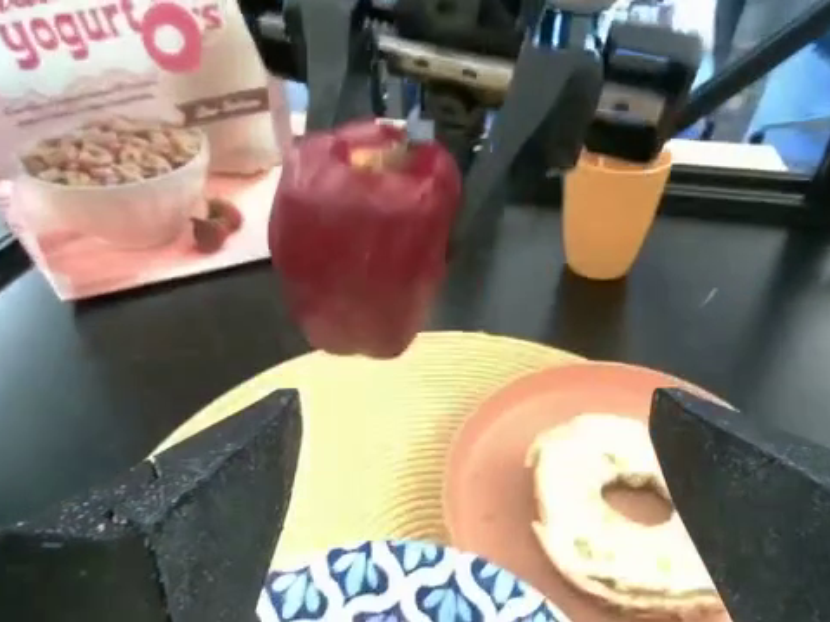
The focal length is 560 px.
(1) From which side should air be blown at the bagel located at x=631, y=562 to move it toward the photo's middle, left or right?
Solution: Right.
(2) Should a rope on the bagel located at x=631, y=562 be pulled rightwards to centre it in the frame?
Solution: No.
